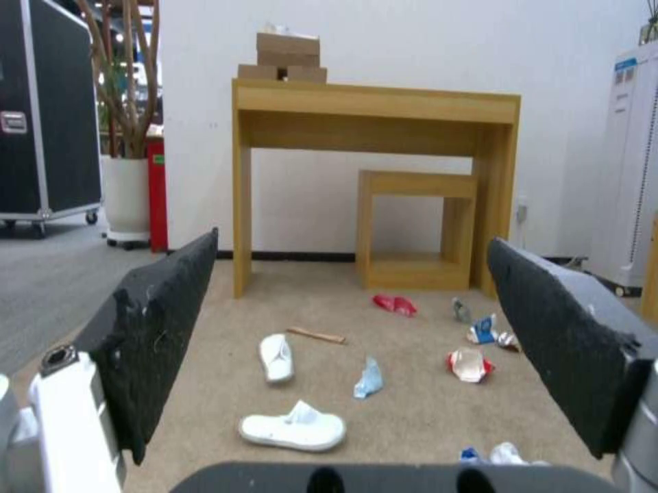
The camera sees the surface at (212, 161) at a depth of 83.4 inches.
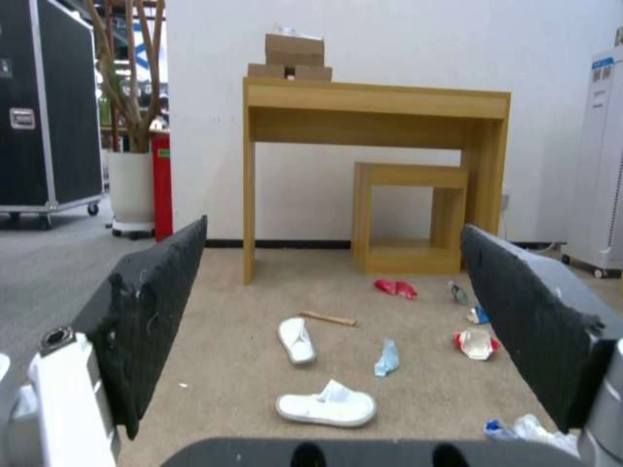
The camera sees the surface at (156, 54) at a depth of 85.7 inches.
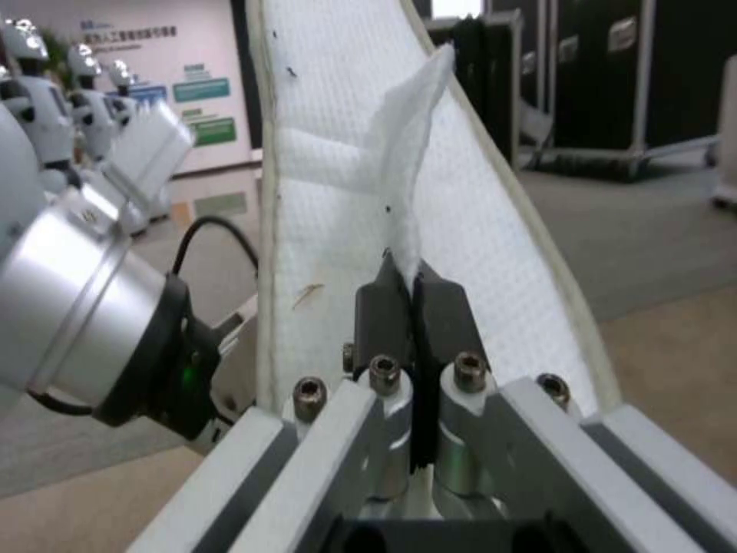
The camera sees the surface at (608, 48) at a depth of 84.1 inches.
